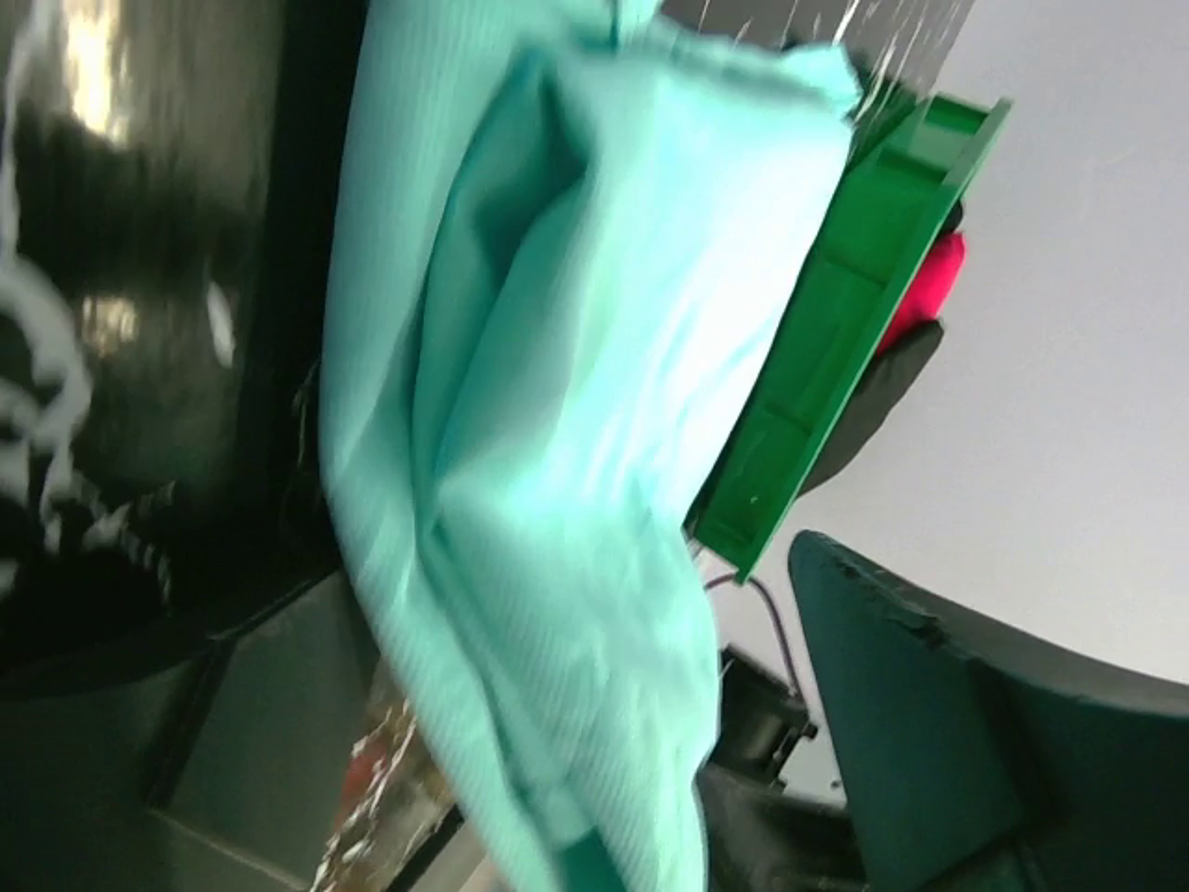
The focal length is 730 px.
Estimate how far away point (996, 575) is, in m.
0.759
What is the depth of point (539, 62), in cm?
10.1
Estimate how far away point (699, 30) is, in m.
0.165
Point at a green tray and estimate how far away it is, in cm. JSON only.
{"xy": [894, 199], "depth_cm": 40.6}
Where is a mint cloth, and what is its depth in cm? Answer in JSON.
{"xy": [587, 186], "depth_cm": 10.7}
